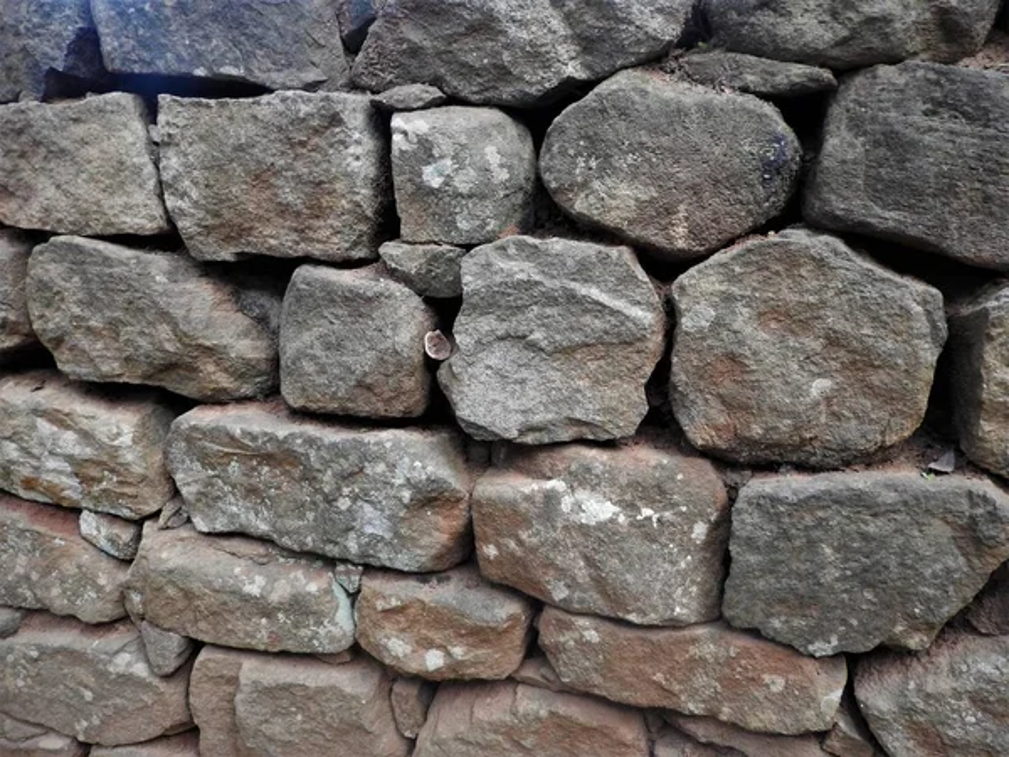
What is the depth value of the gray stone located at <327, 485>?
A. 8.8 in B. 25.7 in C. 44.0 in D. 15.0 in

C.

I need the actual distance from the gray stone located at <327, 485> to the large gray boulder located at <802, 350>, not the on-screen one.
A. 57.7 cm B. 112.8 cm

A.

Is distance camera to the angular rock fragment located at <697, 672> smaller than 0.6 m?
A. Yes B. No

B.

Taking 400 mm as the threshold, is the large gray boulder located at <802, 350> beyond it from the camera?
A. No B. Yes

B.

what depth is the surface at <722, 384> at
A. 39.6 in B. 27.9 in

A.

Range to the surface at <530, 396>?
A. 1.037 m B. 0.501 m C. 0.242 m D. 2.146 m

A.

